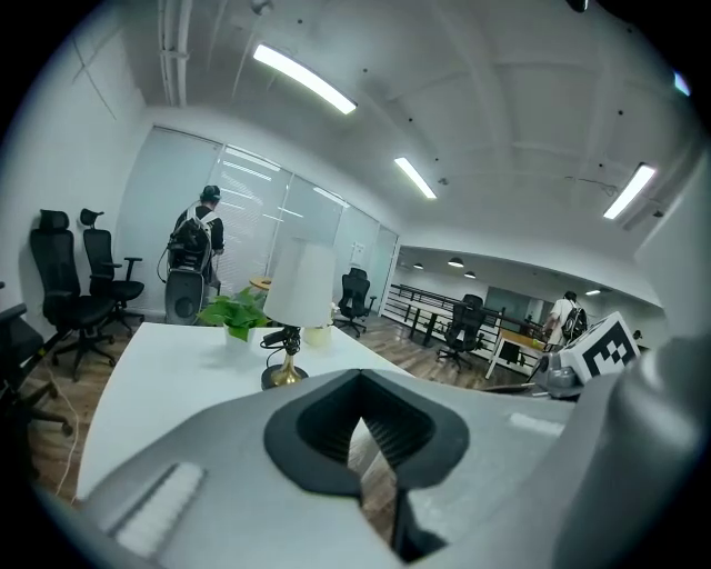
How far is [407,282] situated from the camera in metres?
4.84

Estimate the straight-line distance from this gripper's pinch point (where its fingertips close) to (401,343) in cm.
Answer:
299.0

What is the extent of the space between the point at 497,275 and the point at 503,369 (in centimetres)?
216.2

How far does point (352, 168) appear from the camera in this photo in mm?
2753

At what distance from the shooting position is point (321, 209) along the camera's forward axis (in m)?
2.60

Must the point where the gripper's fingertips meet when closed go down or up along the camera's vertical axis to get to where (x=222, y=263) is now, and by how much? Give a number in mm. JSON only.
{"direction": "up", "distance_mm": 325}

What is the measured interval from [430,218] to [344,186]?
2072 millimetres

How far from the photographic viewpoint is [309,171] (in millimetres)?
2285

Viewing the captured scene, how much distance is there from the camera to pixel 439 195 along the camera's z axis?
323.5 centimetres

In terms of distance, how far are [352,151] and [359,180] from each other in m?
0.56

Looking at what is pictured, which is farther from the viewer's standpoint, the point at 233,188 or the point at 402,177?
the point at 402,177

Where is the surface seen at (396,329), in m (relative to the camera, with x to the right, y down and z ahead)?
(0.869, 0.981, 3.573)

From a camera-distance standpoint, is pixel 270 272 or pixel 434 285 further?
pixel 434 285

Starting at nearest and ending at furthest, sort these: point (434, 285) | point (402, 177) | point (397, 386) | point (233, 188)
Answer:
point (397, 386)
point (233, 188)
point (402, 177)
point (434, 285)

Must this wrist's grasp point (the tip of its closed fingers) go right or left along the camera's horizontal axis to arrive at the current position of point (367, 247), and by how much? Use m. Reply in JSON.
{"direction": "right", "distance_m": 0.215}

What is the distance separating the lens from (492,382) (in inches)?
71.81

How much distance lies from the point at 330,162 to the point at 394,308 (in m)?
3.51

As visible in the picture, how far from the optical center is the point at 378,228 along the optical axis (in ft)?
11.71

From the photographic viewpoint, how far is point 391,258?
161.38 inches

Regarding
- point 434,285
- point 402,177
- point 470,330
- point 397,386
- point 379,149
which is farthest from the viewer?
point 434,285

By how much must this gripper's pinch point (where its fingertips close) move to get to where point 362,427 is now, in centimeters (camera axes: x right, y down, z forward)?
(0.6, 27.3, 20.7)

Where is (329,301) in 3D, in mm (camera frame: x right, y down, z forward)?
(-59, 36, 358)

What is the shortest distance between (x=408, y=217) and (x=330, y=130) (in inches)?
102.73

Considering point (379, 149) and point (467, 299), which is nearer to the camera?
point (467, 299)

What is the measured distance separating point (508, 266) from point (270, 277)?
16.080 ft

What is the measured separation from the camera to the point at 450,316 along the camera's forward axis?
279.2 centimetres

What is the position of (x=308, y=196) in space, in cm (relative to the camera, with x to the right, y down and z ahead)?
(-75.4, -139.4, 239.0)
